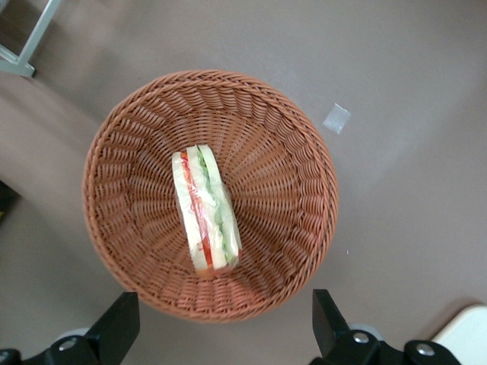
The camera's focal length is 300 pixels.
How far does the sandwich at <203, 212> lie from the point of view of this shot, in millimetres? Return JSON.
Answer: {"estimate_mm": 296}
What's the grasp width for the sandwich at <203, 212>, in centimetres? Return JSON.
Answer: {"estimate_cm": 5.4}
